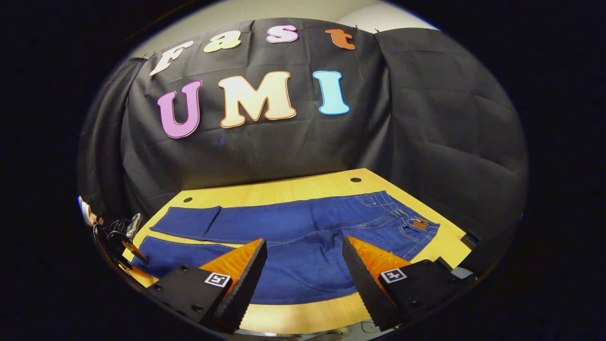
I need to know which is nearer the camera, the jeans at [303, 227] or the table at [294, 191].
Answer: Going with the jeans.
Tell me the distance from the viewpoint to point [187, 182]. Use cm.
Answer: Close to 66.0 cm.
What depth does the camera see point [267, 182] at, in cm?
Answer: Point [267, 182] sits about 72.7 cm away.
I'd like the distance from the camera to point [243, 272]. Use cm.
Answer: Looks like 7.8 cm.
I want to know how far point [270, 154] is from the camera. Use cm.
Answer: Point [270, 154] sits about 68.7 cm away.
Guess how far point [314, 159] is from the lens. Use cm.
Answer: Depth: 73.3 cm.
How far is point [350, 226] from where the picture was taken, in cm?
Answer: 37.5 cm.
